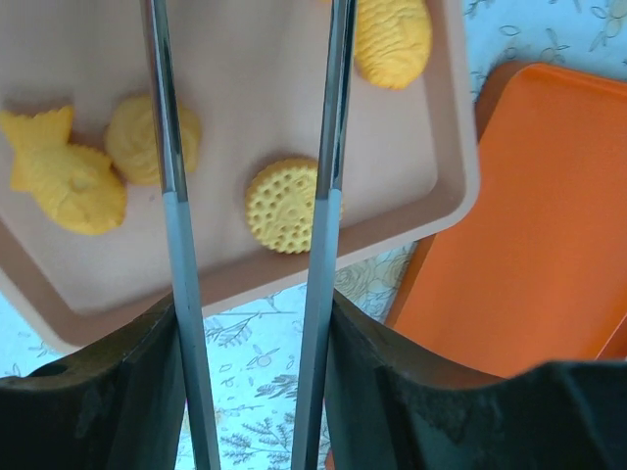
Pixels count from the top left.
<question>On which side of the fish-shaped cookie at pixel (61, 171), left or right as the camera sees it, should a brace go so it doesn't tip when the gripper pulls it sideways?</question>
<answer>right</answer>
<question>If a visual-servo error is the fish-shaped cookie at pixel (61, 171)'s pixel position minus the round cookie at pixel (282, 186)'s, does the x part of that error point right or left?</question>
<answer>left</answer>
